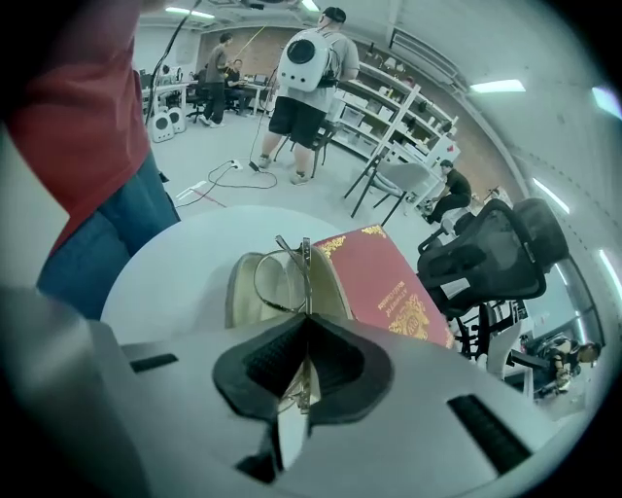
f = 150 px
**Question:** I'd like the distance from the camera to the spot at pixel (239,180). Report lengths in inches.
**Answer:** The spot at pixel (239,180) sits about 50.9 in away.

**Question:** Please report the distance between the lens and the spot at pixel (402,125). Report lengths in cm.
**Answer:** Somewhere near 223.2 cm.

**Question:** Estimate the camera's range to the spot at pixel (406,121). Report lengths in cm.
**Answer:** The camera is 217.8 cm from the spot at pixel (406,121).

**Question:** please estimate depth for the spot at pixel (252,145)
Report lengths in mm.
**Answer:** Roughly 1778 mm from the viewpoint.

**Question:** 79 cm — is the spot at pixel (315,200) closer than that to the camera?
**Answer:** No.

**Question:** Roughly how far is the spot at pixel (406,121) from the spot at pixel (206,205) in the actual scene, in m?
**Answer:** They're about 3.799 m apart.

